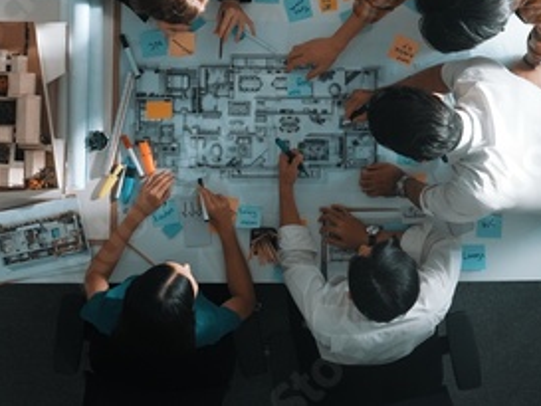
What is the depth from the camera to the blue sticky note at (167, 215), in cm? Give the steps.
Edge pixels: (151, 218), (179, 211)
True size across the view ≈ 7.9 cm
Apparent size = sqrt((179 - 151)^2 + (218 - 211)^2) = 29 px
Focal length ≈ 750 px
Depth = focal length * true size / apparent size = 750 * 7.9 / 29 = 204.3 cm
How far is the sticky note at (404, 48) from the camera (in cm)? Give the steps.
Edge pixels: (390, 44), (416, 55)
True size across the view ≈ 7.7 cm
Apparent size = sqrt((416 - 390)^2 + (55 - 44)^2) = 28 px
Depth = focal length * true size / apparent size = 750 * 7.7 / 28 = 206.2 cm
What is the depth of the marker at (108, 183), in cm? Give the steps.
Edge pixels: (120, 163), (98, 199)
True size across the view ≈ 11.3 cm
Apparent size = sqrt((120 - 98)^2 + (199 - 163)^2) = 42 px
Depth = focal length * true size / apparent size = 750 * 11.3 / 42 = 201.8 cm
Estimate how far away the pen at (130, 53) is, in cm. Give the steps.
Edge pixels: (120, 33), (138, 77)
True size across the view ≈ 12.9 cm
Apparent size = sqrt((138 - 120)^2 + (77 - 33)^2) = 48 px
Depth = focal length * true size / apparent size = 750 * 12.9 / 48 = 201.6 cm
